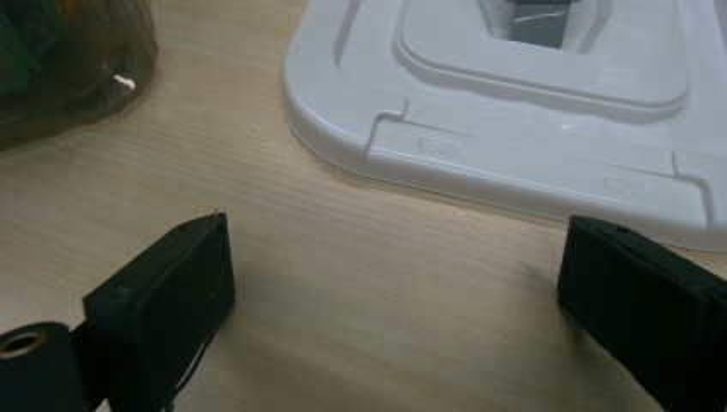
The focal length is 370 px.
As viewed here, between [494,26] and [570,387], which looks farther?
[494,26]

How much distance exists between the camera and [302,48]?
0.127 m

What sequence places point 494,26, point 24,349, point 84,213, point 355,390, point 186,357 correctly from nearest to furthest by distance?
point 24,349, point 186,357, point 355,390, point 84,213, point 494,26

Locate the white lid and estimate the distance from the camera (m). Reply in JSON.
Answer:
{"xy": [515, 162], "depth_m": 0.107}

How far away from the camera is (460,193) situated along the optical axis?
11.1 cm

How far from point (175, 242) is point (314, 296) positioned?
4.2cm

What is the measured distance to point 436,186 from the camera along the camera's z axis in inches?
4.38

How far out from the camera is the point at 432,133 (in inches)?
4.40

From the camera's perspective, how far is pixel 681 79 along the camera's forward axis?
0.121 meters

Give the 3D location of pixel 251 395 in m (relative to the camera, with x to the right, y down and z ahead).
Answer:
(-0.027, 0.045, 0.088)

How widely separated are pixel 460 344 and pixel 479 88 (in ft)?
0.263

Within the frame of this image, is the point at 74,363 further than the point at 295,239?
No

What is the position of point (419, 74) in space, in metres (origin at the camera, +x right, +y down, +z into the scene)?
(0.019, -0.044, 0.126)

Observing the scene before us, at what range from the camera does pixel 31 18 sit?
11.4 cm

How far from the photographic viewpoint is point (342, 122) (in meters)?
0.112

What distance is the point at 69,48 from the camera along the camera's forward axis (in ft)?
0.399

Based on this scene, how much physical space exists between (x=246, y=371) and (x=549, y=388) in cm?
7.3

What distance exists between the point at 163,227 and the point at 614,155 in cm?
13.5
